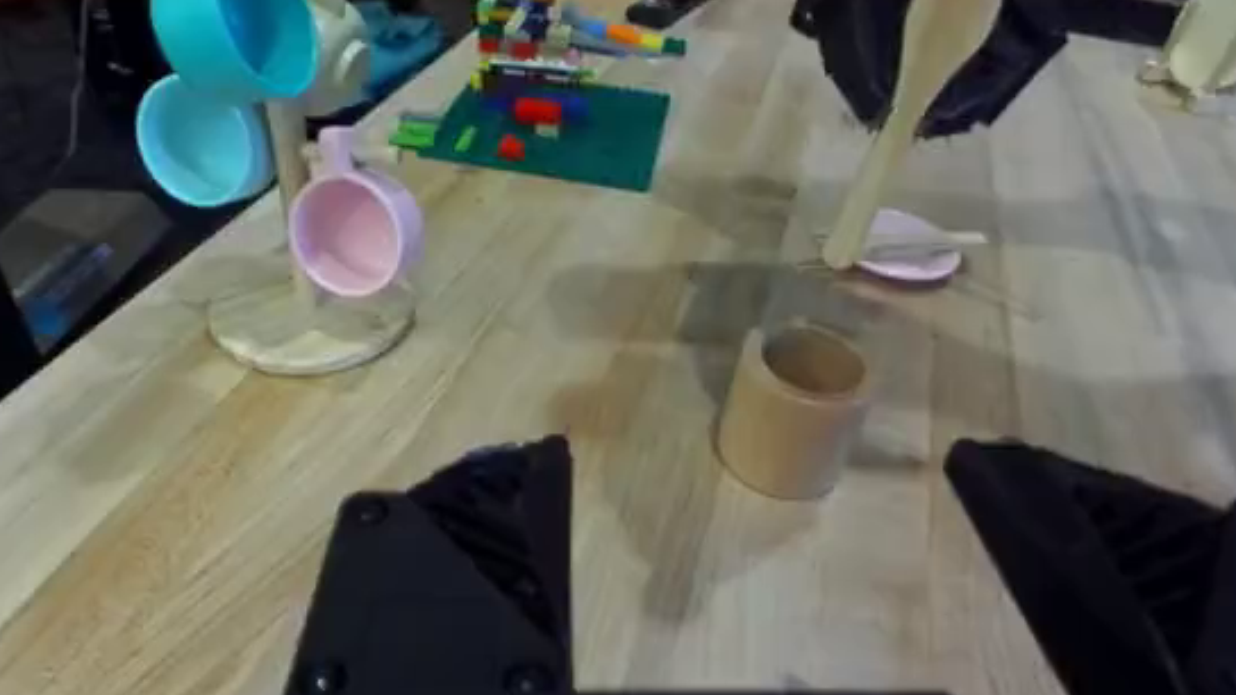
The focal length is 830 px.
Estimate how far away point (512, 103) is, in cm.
61.5
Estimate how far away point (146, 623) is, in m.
0.30
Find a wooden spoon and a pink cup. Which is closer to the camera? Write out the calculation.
Wooden spoon: pixel (930, 42), depth ≈ 27.3 cm
Pink cup: pixel (355, 225), depth ≈ 37.8 cm
Comparison: 27.3 < 37.8
Closer: wooden spoon
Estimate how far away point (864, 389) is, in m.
0.34
